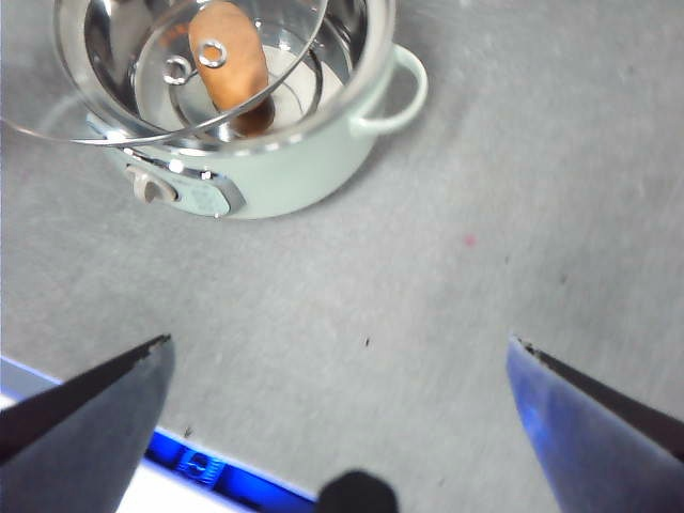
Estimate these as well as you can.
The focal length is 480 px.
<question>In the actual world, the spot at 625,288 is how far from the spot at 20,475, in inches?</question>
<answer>about 18.4 inches</answer>
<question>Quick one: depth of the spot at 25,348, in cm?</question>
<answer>about 40.2 centimeters</answer>
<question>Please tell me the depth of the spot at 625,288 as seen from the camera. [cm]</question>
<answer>about 43.4 centimeters</answer>
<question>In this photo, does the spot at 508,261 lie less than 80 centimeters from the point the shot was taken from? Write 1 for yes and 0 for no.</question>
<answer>1</answer>
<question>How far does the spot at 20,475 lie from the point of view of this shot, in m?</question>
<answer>about 0.073 meters</answer>
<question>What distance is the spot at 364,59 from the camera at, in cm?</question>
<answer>about 33.4 centimeters</answer>
